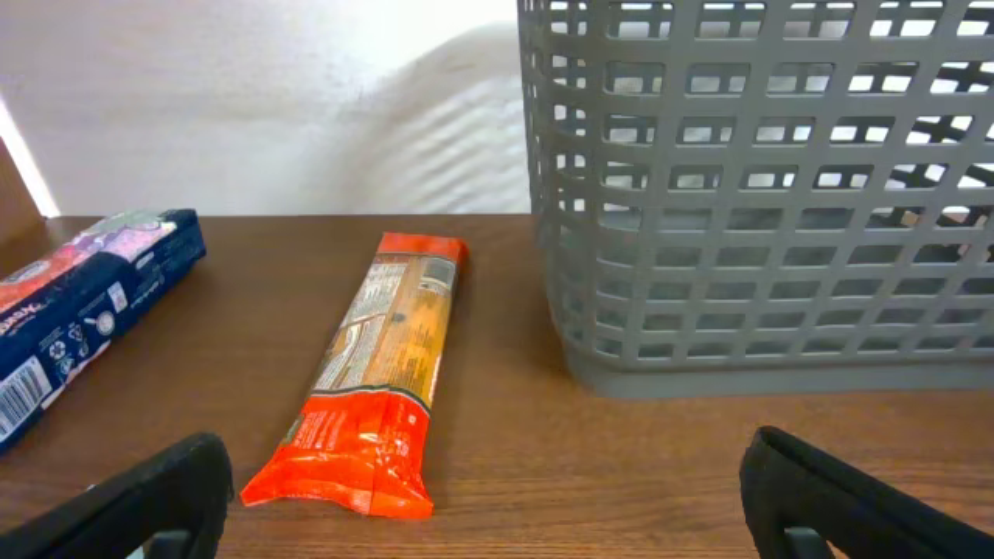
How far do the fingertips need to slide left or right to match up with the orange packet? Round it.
About 0.08 m left.
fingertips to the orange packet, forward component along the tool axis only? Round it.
Roughly 0.13 m ahead of the tips.
